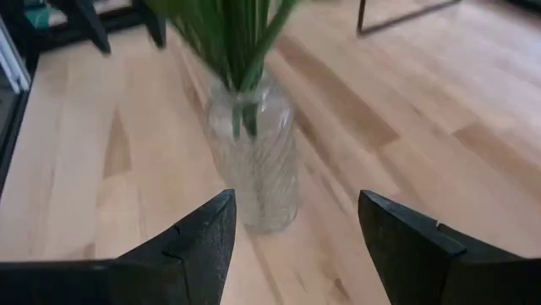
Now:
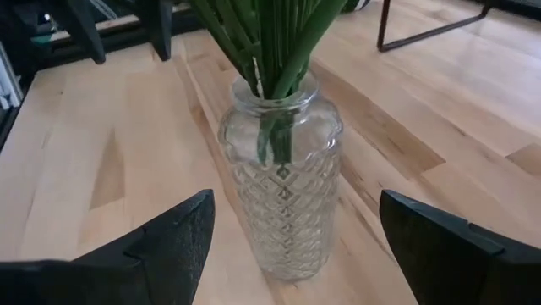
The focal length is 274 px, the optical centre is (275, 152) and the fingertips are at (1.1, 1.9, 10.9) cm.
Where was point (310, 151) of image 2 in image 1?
[271, 130]
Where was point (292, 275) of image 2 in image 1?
[266, 227]
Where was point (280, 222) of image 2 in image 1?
[253, 184]
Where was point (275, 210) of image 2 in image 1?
[248, 175]
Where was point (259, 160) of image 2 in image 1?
[234, 138]
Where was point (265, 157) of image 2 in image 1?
[239, 135]
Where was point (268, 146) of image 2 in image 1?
[240, 128]
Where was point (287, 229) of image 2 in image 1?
[259, 189]
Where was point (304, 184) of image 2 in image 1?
[269, 155]
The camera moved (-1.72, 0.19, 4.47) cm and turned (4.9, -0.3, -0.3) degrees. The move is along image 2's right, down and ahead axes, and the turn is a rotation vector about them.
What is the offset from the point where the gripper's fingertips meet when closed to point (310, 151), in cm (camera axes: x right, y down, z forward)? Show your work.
Match in image 1: (271, 130)
Lens distortion: small
Corrected for the turn = (271, 130) rotated by (-4.9, 0.3, 0.3) degrees = (272, 153)
Shift in x = 272 - 310 = -38 px
Pixels from centre = 272 - 275 = -3 px
Depth = (focal length · move right - pixels from centre · move ahead) / shift = (274 · (-1.72) - (-3) · 4.47) / (-38) = (-471.28 - (-13.41)) / (-38) = -457.87 / (-38) = 12.0 cm
Right of the camera = (x - centre x) · depth / focal length = (310 - 275) · 12.0 / 274 = 1.5 cm
Down from the camera = (y - centre y) · depth / focal length = (151 - 152) · 12.0 / 274 = 0.0 cm
From the fingertips = (right, down, depth) - fingertips = (1.5, 0.0, 12.0) - (1.1, 1.9, 10.9) = (0.4, -1.9, 1.1) cm
If I closed now, would that point be between the fingertips? no
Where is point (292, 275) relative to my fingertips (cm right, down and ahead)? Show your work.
Match in image 1: (266, 227)
Lens distortion: small
Corrected for the turn = (266, 227) rotated by (-4.9, 0.3, 0.3) degrees = (267, 253)
Shift in x = 267 - 292 = -25 px
Pixels from centre = 267 - 275 = -8 px
Depth = (focal length · move right - pixels from centre · move ahead) / shift = (274 · (-1.72) - (-8) · 4.47) / (-25) = (-471.28 - (-35.76)) / (-25) = -435.52 / (-25) = 17.4 cm
Right of the camera = (x - centre x) · depth / focal length = (292 - 275) · 17.4 / 274 = 1.1 cm
Down from the camera = (y - centre y) · depth / focal length = (275 - 152) · 17.4 / 274 = 7.8 cm
From the fingertips = (right, down, depth) - fingertips = (1.1, 7.8, 17.4) - (1.1, 1.9, 10.9) = (0.0, 5.9, 6.5) cm
If I closed now, would that point be between the fingertips? no
